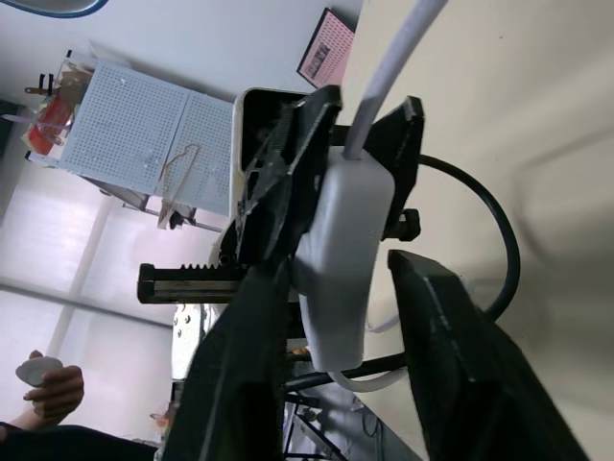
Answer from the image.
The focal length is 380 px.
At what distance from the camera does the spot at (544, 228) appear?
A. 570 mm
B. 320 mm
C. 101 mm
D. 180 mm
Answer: D
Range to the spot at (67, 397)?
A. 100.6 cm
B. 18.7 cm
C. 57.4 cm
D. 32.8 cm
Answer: C
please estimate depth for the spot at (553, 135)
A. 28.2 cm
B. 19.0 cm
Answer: B
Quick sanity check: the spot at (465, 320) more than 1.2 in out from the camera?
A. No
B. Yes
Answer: B
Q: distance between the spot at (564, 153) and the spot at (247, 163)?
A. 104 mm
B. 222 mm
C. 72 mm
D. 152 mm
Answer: D
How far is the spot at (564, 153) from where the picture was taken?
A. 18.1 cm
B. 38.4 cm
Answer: A
